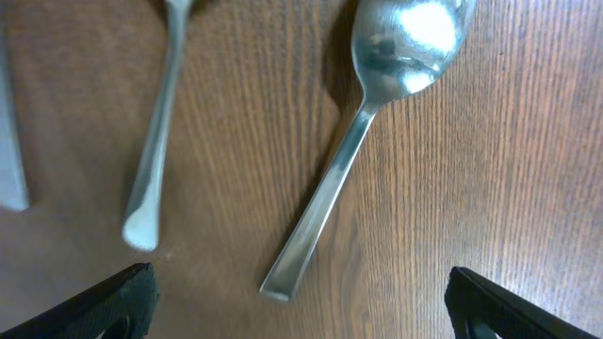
Hey, is the slim metal handle @ column 281, row 282 within 200 millimetres of your fingertips right now? Return a boolean.
Answer: True
what's the in-plane offset to the spoon @ column 409, row 32 from the tool tip's line
Answer: It needs 38 millimetres to the right and 70 millimetres up.
In 3D, how far are the fingertips from the utensil @ column 15, row 194?
Answer: I estimate 165 millimetres.
Is the spoon @ column 409, row 32 still farther away than 20 millimetres along the line the tool tip is pointing? Return a boolean.
Answer: True
